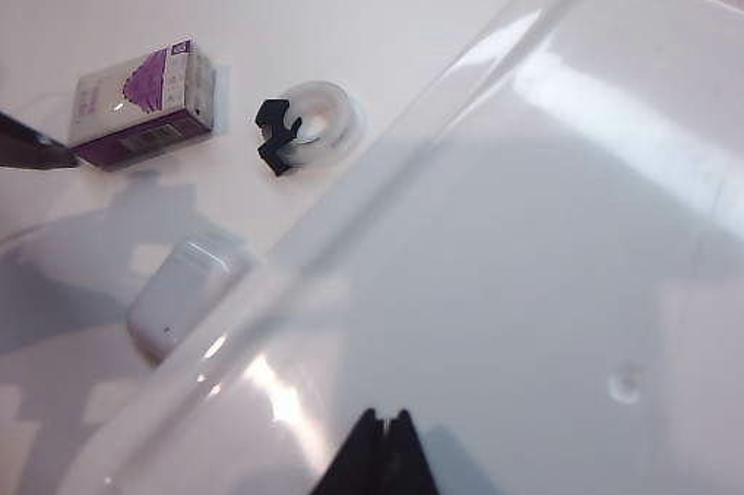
**From the jaws, how far left or right is the purple-and-white box at (x=142, y=104) in meters?**
left 0.170 meters

**how far forward must the claw go to be level with the purple-and-white box at (x=142, y=104)
In meters, please.**
0.276 meters

